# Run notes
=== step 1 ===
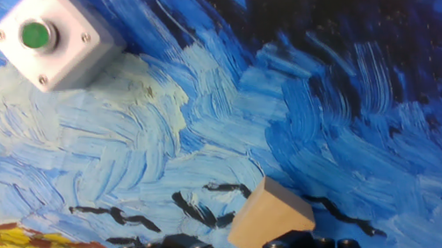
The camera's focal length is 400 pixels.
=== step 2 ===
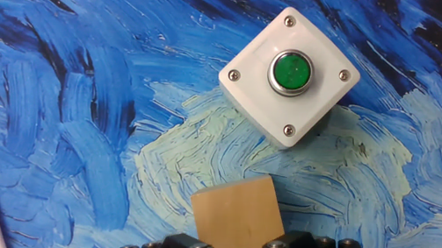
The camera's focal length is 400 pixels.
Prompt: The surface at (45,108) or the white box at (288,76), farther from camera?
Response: the surface at (45,108)

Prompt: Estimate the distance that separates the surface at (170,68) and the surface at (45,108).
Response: about 10.8 centimeters

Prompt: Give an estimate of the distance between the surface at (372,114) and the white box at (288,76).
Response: about 11.6 centimeters

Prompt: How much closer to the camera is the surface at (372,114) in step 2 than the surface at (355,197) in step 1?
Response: 6.7 centimeters

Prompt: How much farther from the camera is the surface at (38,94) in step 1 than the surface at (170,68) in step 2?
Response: 9.0 centimeters

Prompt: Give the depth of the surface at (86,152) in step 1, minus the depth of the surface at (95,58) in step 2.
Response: 8.5 centimeters

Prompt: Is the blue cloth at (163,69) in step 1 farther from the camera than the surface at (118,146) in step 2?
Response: yep

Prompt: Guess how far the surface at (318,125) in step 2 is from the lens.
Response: about 32.8 centimeters

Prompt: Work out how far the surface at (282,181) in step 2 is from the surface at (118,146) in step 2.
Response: about 13.9 centimeters

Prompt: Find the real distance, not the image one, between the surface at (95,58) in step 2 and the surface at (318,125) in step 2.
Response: about 19.6 centimeters

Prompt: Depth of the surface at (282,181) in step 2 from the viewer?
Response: about 32.5 centimeters

